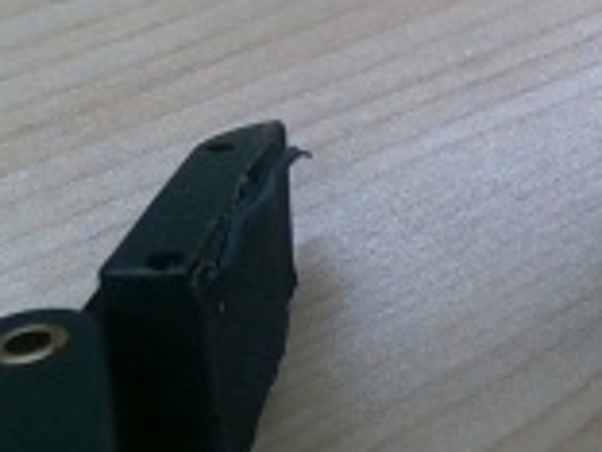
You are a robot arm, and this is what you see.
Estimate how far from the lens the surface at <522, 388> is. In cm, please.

It's about 10.3 centimetres away.

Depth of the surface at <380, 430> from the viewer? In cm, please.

Maybe 10.3 centimetres.

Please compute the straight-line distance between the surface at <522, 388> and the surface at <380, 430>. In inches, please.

Looks like 0.7 inches.

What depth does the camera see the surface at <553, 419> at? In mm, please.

The surface at <553, 419> sits about 101 millimetres away.

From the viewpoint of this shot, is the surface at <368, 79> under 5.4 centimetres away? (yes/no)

no

